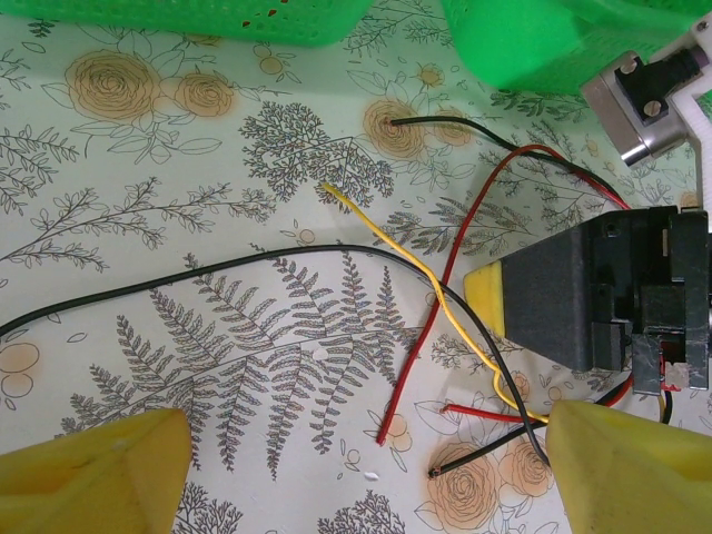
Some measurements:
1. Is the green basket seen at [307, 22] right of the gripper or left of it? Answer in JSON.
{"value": "left"}
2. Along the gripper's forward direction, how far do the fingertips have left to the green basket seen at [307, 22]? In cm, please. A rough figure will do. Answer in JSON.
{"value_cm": 18}
